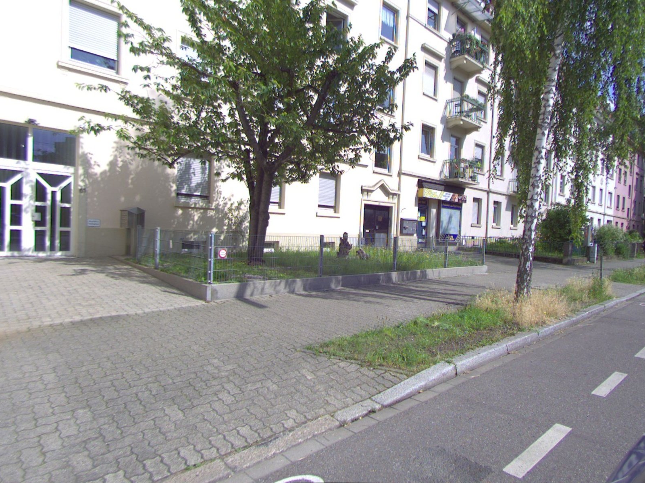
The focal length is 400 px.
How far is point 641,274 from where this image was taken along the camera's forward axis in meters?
14.2

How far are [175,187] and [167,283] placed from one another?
5307 millimetres

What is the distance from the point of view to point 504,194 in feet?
88.1

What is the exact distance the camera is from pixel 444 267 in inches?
455

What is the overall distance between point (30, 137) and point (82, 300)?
6235 mm

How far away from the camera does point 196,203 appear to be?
12.8m

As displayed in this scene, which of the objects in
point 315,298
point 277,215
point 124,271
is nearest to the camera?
point 315,298

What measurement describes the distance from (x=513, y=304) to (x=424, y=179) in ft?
46.2

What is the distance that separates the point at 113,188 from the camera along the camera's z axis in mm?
11231

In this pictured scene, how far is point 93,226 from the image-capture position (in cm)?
1095

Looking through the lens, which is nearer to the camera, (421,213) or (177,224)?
(177,224)

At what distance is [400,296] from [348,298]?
46.3 inches

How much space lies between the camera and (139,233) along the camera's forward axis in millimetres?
9629

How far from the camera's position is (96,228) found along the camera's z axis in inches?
433

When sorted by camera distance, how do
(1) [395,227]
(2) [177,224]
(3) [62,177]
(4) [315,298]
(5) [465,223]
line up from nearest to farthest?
(4) [315,298] → (3) [62,177] → (2) [177,224] → (1) [395,227] → (5) [465,223]

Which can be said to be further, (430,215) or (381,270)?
(430,215)

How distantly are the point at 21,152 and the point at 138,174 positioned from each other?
2.65 m

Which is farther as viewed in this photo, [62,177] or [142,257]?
[62,177]

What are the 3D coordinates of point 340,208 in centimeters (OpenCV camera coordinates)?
(77, -135, 1695)

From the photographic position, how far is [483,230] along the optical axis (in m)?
25.3

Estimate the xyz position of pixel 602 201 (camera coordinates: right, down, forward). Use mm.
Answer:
(30358, -4135, 42419)

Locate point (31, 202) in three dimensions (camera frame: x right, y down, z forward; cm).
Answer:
(-740, -96, 1043)

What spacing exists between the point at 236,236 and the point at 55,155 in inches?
216
